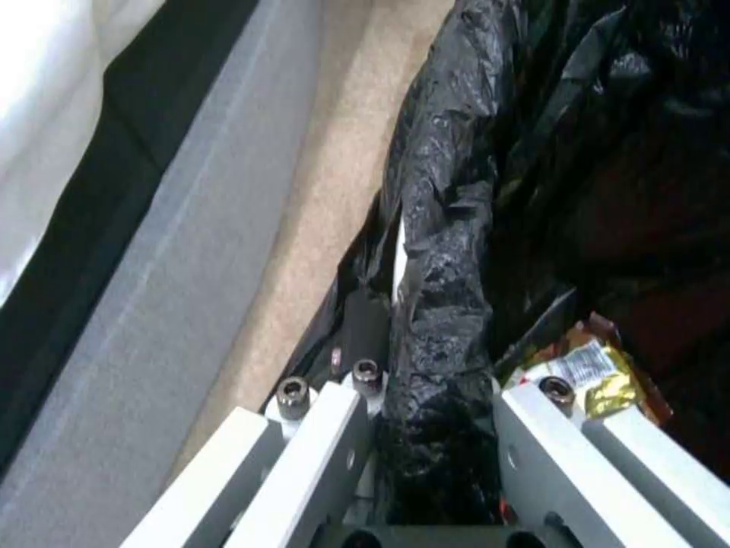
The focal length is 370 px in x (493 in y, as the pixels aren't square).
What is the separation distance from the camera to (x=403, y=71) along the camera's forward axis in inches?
27.19

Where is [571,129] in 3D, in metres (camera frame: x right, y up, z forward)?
(0.095, 0.051, 0.172)

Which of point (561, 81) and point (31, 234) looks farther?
point (31, 234)

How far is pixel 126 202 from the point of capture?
0.37 meters

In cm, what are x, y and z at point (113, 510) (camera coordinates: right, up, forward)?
(-27.2, -18.8, 39.4)

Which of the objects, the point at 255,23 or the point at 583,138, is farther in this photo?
the point at 255,23

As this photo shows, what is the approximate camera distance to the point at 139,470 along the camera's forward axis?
415 millimetres

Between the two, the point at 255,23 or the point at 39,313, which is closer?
the point at 39,313

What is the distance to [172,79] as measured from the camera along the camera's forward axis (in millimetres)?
401

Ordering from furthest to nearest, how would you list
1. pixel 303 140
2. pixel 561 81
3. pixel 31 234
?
pixel 303 140 > pixel 31 234 > pixel 561 81

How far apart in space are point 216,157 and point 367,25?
469 mm

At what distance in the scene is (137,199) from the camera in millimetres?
379

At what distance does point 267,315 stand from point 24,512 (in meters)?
0.29

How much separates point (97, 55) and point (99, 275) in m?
0.15

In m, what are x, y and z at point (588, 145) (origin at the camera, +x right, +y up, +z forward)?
(0.107, 0.047, 0.179)

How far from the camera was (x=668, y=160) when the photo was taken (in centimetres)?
17.4

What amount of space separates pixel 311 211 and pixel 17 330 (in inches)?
14.77

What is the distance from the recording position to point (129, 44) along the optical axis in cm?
34.7

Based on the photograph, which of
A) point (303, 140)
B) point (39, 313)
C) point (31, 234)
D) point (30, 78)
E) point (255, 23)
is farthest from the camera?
point (303, 140)

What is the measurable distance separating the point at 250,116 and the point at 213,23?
9.0cm

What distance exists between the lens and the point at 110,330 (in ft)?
1.16

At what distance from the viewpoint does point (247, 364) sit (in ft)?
1.67

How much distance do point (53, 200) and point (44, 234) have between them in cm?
4.0
